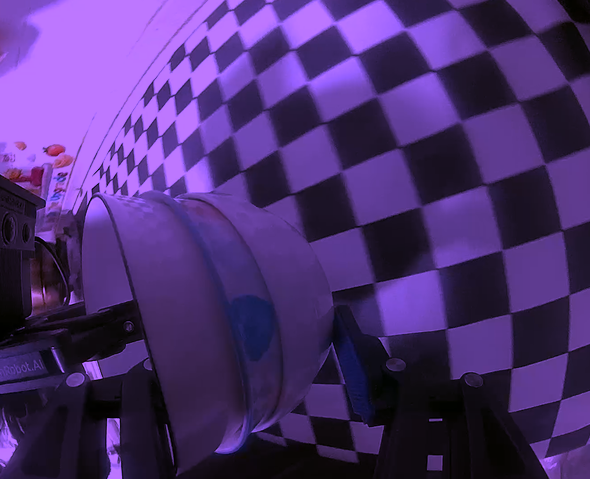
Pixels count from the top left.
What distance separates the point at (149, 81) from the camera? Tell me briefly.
It's 13.4 inches away.
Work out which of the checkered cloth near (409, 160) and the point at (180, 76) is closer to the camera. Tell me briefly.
The checkered cloth near (409, 160) is closer to the camera.
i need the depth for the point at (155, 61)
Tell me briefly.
The point at (155, 61) sits about 12.9 inches away.
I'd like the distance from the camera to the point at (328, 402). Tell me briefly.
It's 8.4 inches away.
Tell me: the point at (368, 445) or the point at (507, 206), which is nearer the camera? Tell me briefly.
The closer one is the point at (507, 206).
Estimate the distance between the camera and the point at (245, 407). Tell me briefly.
Estimated at 3.1 inches.
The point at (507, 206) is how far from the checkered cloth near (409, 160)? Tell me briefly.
About 2.7 inches apart.
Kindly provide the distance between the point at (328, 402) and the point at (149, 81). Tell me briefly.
About 19.2 inches apart.
